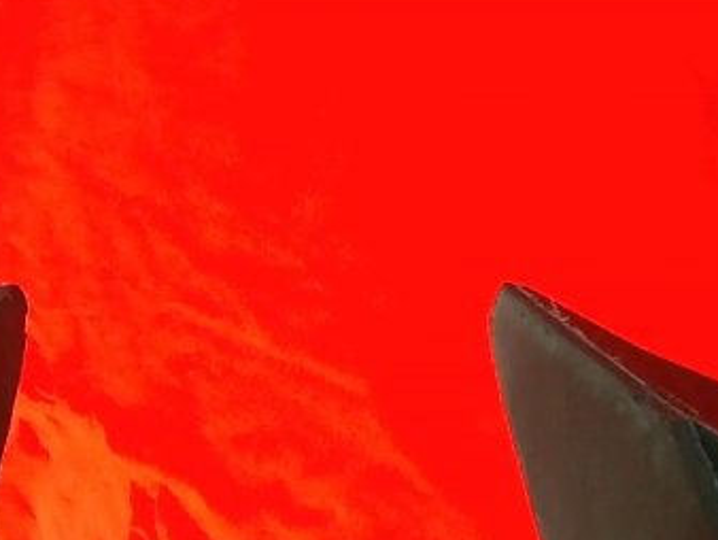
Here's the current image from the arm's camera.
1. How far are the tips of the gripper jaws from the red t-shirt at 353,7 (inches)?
4.3
